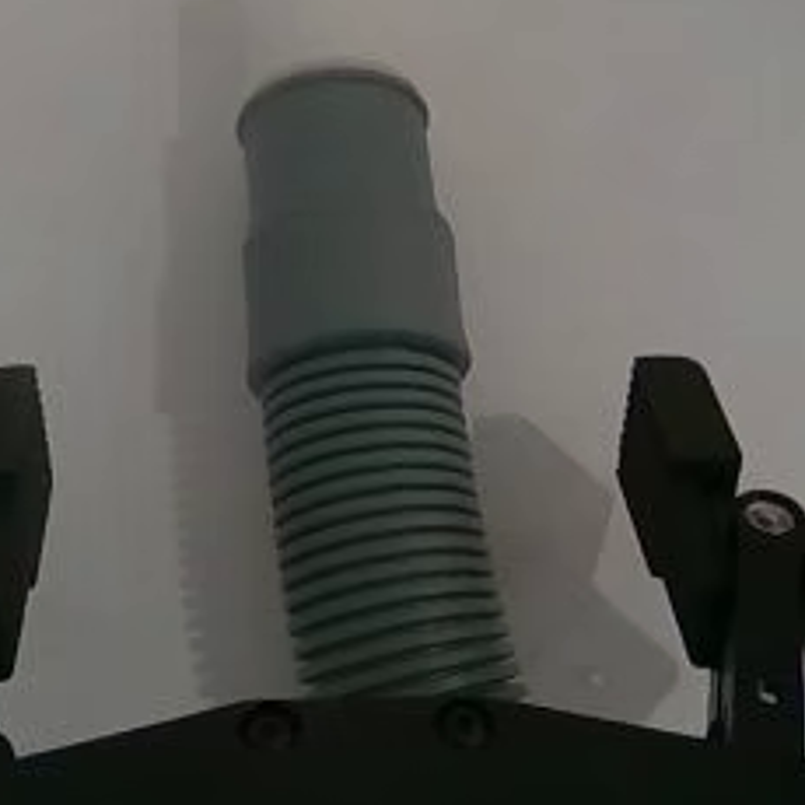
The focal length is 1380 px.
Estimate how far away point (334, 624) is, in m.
0.135
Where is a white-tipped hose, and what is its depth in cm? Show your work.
Location: (348, 250)
Edges: (249, 329), (457, 298)
Size in pixels = √((457 − 249)² + (329 − 298)²) = 210 px
True size ≈ 2.1 cm
Depth = focal length × true size ÷ size in pixels = 1380 × 2.1 ÷ 210 = 13.8 cm
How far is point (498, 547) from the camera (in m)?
0.147
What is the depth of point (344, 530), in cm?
13.2
